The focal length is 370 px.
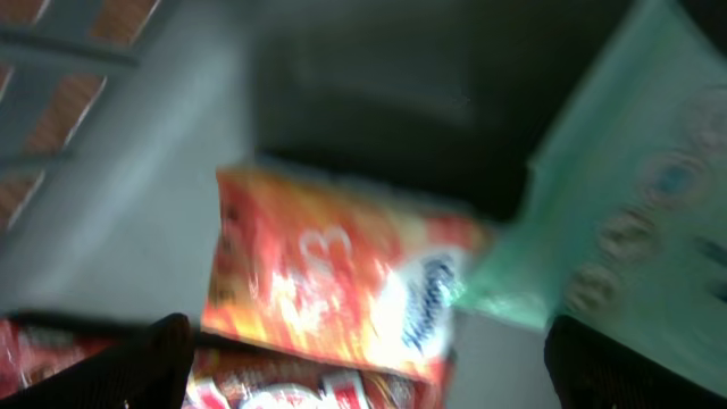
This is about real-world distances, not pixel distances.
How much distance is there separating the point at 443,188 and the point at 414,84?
1.27 inches

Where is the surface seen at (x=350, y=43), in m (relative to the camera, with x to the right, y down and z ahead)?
(-0.004, -0.046, 0.105)

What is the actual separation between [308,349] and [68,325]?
0.357ft

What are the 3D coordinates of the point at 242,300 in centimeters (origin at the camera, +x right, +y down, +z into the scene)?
(-3.4, 2.7, 10.3)

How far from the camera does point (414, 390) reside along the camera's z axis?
0.125 metres

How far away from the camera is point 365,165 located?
115 mm

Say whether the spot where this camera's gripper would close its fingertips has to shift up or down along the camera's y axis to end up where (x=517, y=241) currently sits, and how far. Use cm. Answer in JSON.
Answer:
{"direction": "up", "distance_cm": 2.4}

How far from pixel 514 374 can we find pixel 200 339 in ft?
0.383

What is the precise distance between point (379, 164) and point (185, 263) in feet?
0.259

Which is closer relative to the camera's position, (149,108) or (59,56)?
(59,56)

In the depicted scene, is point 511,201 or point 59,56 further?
point 511,201

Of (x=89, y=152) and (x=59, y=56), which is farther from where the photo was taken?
(x=89, y=152)

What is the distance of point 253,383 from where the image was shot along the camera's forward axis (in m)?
0.124

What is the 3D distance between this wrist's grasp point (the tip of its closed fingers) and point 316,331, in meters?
0.015

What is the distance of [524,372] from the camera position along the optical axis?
0.132m

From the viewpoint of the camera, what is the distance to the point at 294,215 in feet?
0.310

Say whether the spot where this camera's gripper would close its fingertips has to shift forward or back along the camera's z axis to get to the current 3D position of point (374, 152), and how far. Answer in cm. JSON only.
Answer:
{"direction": "forward", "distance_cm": 1.8}

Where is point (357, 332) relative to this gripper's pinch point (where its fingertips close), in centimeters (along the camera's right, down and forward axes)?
(-0.1, 0.1, 0.6)

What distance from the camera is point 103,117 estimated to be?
11.4 centimetres

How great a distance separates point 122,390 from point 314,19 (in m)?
0.099

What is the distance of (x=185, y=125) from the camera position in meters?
0.116

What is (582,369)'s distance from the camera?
0.079 meters

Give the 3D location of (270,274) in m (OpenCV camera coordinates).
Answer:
(-0.025, 0.019, 0.099)

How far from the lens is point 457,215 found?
0.313 ft

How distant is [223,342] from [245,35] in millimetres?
106
